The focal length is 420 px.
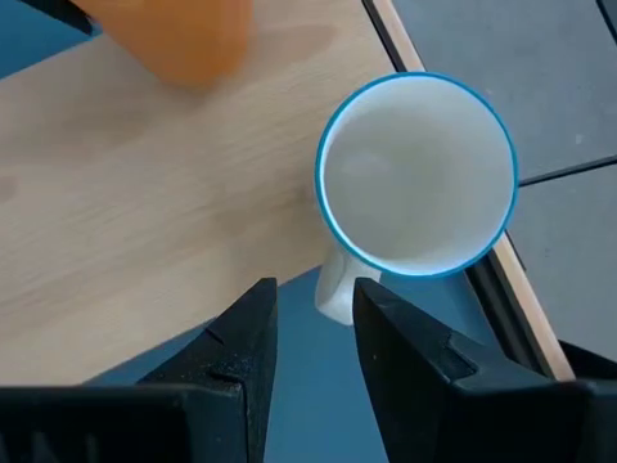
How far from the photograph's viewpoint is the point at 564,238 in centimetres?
126.0

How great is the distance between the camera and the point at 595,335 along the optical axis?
1265 mm

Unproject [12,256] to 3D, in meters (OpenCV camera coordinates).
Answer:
(-0.189, 0.016, 0.253)

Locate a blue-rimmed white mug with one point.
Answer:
(417, 174)

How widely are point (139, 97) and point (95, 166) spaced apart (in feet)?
0.175

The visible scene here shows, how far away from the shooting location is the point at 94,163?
26.0cm

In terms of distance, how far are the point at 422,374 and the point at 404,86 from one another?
0.139 m

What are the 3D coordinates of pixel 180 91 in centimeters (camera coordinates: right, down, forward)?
(-8.4, -9.1, 26.8)

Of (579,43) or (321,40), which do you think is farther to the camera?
(579,43)

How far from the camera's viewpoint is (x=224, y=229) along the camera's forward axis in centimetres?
27.0

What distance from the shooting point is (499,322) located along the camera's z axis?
1.107 feet

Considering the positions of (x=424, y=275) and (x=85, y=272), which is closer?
(x=424, y=275)

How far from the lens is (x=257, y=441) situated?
0.219ft

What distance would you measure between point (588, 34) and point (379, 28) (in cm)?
134.8

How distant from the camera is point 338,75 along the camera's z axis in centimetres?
28.2

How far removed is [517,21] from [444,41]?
0.778 feet

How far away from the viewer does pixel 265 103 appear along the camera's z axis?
0.903 feet

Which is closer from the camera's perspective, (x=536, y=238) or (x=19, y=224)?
(x=19, y=224)
